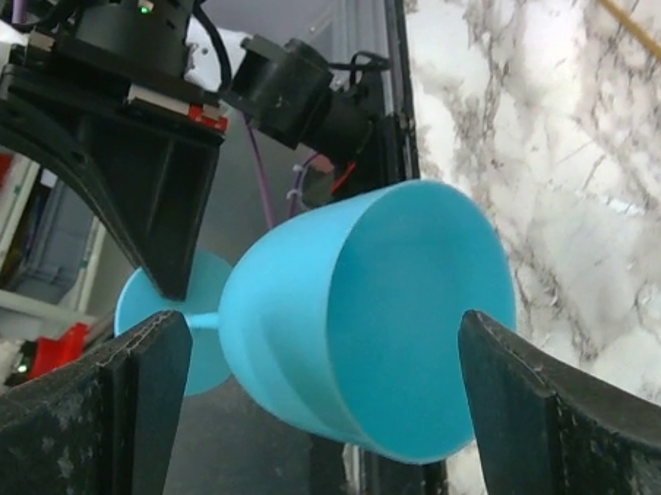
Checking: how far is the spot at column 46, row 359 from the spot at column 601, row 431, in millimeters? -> approximately 1105 millimetres
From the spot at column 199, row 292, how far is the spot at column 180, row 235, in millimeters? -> approximately 31 millimetres
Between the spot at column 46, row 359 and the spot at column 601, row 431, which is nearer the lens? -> the spot at column 601, row 431
